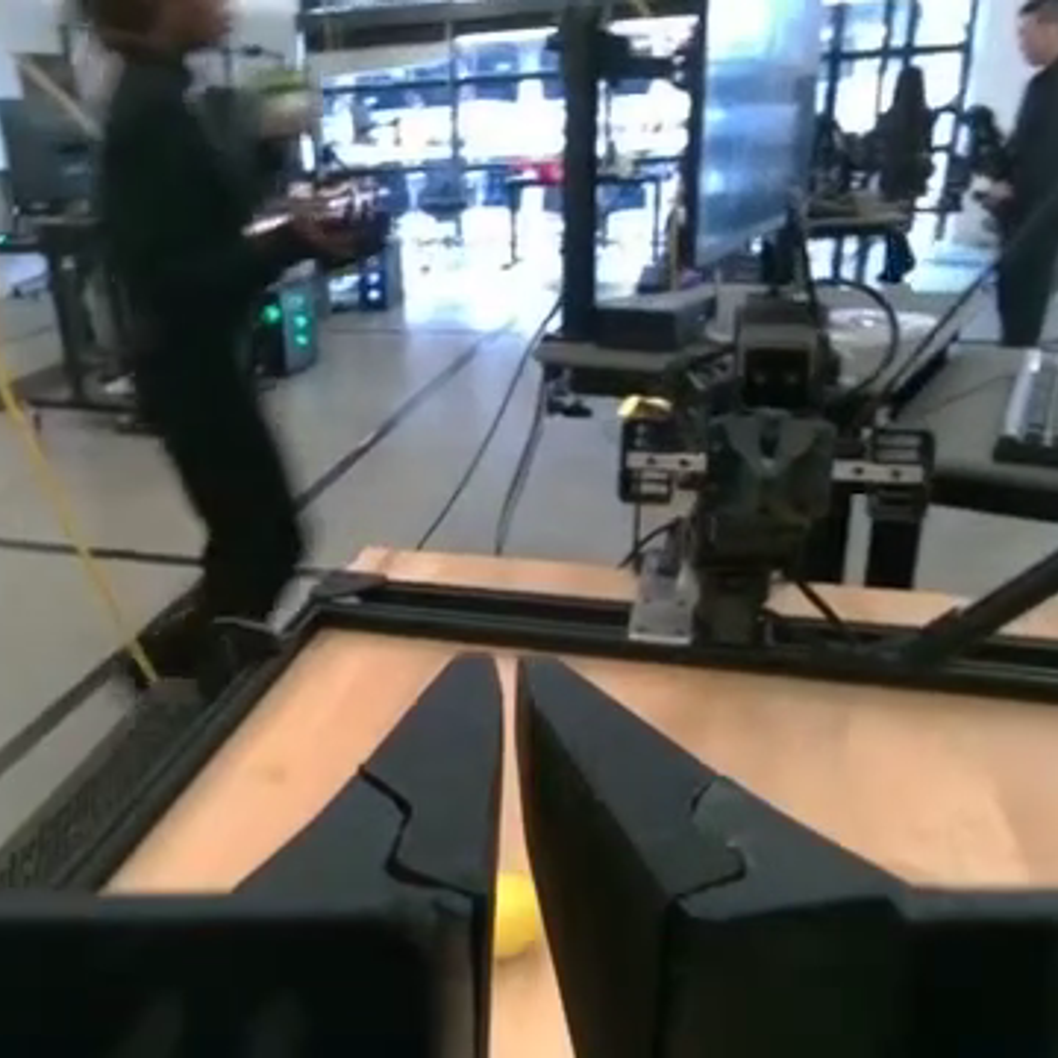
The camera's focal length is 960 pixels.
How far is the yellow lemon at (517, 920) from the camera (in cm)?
48.6
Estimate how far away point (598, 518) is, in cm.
299.4
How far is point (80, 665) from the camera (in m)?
2.360
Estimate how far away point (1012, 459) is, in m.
0.979
